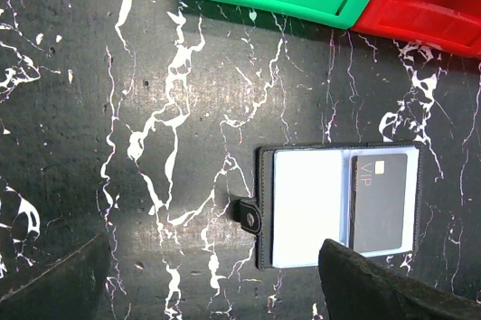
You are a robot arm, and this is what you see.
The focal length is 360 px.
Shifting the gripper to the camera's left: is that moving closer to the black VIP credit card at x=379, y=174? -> no
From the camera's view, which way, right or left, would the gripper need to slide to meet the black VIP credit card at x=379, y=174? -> right
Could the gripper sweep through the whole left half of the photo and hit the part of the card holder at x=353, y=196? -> no
